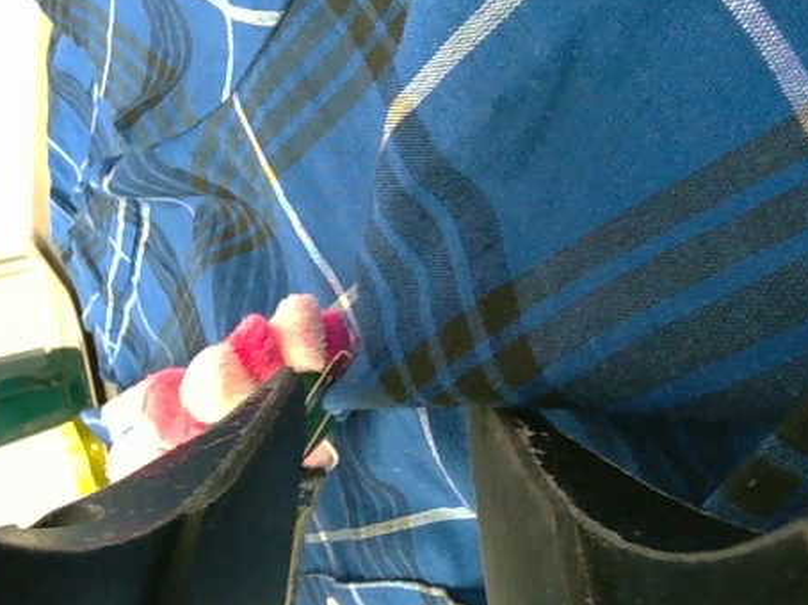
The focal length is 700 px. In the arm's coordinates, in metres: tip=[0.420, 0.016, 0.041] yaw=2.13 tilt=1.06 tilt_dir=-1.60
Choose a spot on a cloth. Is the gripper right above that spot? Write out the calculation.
Cloth: pixel (604, 127)
Spot straight below the gripper: (386, 380)
Gap right in the image ~ 0.042 m
Gap up in the image ~ 0.058 m
Image right, in the arm's axes = (cos(yaw), sin(yaw)) = (cos(2.13), sin(2.13)) = (-0.531, 0.848)
Image up, in the arm's axes = (-sin(yaw), cos(yaw)) = (-0.848, -0.531)
Move = gap right * image right + gap up * image up = 0.042 * (-0.531, 0.848) + 0.058 * (-0.848, -0.531) = (-0.071, 0.005) m
Goal = tip + move = (0.420, 0.016) + (-0.071, 0.005) = (0.349, 0.021) m
Distance to move = sqrt((-0.071)**2 + 0.005**2) = 0.071 m
Lined up (within 0.02 m)? 0.071 >= 0.02, so no
